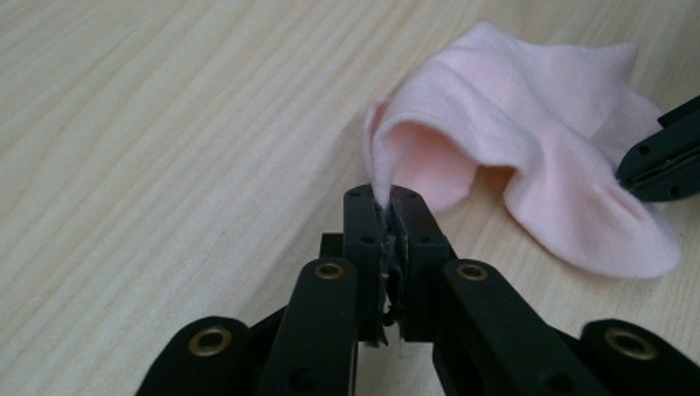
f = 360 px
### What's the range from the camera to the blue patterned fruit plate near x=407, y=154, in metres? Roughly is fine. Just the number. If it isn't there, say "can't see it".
can't see it

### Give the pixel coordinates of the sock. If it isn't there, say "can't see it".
x=527, y=141

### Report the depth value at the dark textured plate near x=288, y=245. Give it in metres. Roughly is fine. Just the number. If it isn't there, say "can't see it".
can't see it

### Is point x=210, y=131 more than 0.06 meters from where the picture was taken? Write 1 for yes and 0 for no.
1

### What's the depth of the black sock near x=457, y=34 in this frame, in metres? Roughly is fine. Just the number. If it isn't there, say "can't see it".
can't see it

